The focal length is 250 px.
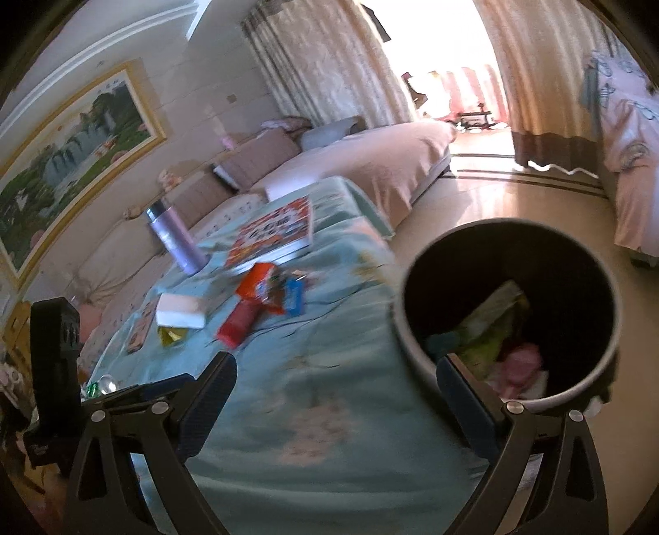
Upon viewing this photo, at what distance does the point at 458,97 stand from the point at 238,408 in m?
3.462

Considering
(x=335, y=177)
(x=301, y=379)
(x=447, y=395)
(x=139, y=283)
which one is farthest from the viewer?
(x=139, y=283)

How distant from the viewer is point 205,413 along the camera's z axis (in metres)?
0.075

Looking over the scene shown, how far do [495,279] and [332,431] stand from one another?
0.760 feet

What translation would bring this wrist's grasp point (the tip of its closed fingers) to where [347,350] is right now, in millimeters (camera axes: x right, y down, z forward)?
(10, 21, 85)

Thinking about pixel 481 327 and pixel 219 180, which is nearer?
pixel 481 327

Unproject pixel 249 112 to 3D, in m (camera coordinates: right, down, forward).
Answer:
(-0.896, -1.794, 2.111)

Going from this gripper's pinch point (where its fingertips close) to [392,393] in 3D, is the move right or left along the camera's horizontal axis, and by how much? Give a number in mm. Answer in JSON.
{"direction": "right", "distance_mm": 40}

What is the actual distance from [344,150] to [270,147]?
3.074 feet

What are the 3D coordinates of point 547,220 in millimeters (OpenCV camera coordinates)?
(991, -290, 847)

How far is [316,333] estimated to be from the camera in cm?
24.8

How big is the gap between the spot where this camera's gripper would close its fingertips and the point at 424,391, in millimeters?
79

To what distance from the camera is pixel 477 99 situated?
204.7 cm

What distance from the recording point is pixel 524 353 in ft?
0.697

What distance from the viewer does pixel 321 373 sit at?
20.7cm

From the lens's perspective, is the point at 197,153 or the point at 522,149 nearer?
the point at 522,149

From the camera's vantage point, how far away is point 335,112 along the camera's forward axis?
6.536ft

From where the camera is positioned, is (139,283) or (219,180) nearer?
(139,283)

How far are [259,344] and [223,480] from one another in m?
0.155

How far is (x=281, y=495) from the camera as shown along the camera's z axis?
0.130 meters

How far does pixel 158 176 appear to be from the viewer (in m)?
1.710

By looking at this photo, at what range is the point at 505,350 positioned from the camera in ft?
0.746

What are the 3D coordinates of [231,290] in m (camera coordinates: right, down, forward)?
(-0.167, 0.013, 0.388)

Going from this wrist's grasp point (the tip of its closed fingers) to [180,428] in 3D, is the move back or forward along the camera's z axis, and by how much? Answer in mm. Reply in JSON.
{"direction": "back", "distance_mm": 71}

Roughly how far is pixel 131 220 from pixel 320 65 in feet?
6.866

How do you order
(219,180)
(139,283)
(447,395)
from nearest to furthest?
(447,395), (139,283), (219,180)

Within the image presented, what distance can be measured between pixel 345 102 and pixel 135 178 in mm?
1977
